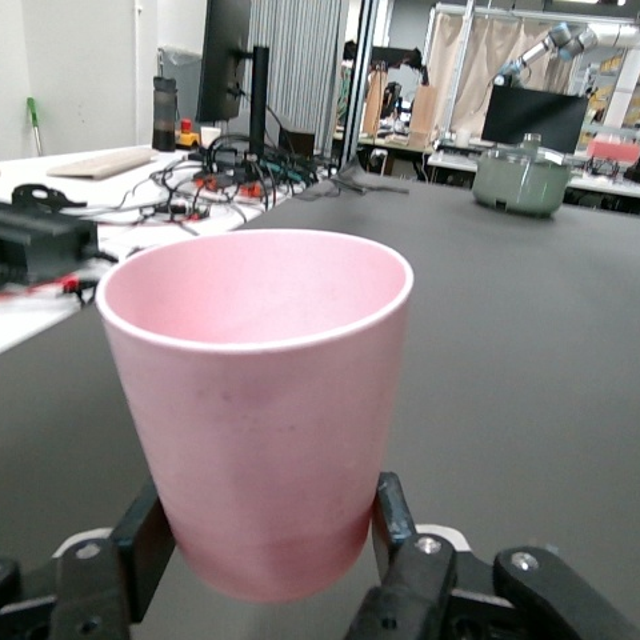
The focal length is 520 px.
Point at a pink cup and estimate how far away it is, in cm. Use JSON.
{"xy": [247, 412], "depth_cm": 9.1}
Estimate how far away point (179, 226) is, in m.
0.887
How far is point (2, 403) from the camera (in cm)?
37.4
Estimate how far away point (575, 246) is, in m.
1.095
